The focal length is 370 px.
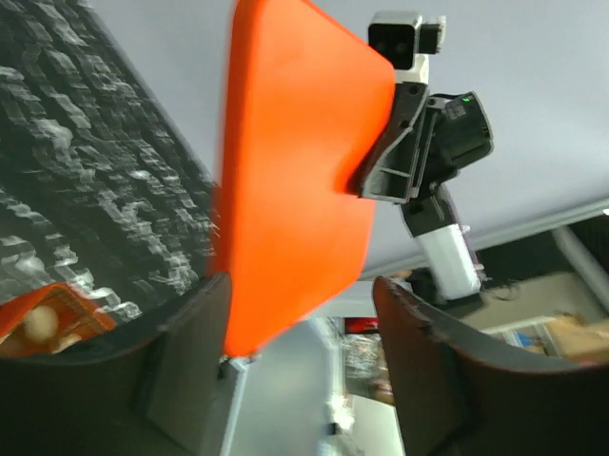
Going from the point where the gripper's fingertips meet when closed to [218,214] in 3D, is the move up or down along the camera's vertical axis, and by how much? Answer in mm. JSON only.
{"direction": "up", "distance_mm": 27}

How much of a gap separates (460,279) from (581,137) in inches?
18.83

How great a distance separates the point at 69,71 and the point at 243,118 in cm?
52.2

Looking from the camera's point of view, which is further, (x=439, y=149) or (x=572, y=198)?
(x=572, y=198)

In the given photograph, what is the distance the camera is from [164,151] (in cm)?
67.6

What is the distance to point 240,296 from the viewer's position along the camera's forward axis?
18.2 cm

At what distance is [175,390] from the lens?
0.275 ft

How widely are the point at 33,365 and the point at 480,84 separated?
812 millimetres

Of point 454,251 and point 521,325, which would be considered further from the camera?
point 521,325

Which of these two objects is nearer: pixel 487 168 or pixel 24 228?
pixel 24 228

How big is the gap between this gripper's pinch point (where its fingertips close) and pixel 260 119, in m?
0.073

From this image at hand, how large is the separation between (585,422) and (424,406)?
0.045 metres

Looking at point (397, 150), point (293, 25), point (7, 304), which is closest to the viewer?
point (293, 25)

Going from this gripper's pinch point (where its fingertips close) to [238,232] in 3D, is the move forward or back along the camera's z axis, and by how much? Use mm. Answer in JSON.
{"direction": "forward", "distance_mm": 21}

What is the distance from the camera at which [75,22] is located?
57.4cm

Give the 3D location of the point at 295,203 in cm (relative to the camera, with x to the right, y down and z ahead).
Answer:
(-0.6, -1.6, 20.9)

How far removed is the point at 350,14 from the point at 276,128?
1.883 feet

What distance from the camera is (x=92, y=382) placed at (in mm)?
51

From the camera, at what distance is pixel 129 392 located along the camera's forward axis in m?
0.062

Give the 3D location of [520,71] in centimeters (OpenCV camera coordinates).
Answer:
(40.3, -30.0, 68.8)

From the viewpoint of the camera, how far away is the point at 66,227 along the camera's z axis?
444 millimetres

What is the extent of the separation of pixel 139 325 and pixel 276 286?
0.127 metres

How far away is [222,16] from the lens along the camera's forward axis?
2.171ft

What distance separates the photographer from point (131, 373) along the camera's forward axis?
62 millimetres

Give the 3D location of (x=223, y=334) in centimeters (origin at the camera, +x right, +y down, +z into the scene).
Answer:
(-2.9, 3.6, 13.0)

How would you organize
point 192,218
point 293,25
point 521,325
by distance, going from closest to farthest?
1. point 293,25
2. point 192,218
3. point 521,325

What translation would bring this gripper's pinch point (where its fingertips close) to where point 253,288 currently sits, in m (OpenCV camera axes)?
(-0.025, 0.010, 0.042)
